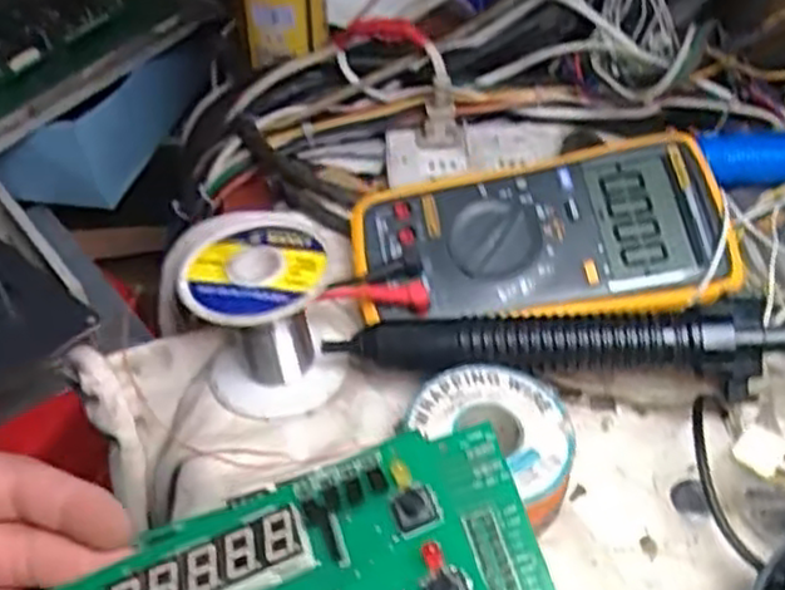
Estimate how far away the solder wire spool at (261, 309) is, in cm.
38.5
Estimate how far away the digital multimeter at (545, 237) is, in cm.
42.1
